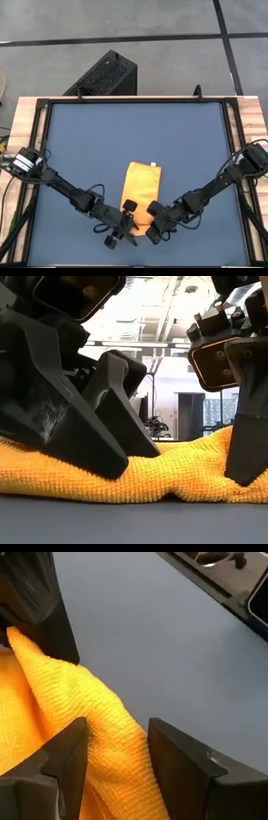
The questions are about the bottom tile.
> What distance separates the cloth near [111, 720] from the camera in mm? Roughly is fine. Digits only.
107
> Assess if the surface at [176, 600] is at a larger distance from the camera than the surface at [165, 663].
yep
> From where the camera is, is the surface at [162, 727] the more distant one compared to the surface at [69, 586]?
nope
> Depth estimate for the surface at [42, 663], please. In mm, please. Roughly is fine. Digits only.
113
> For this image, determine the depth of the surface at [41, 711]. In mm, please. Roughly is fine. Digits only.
125
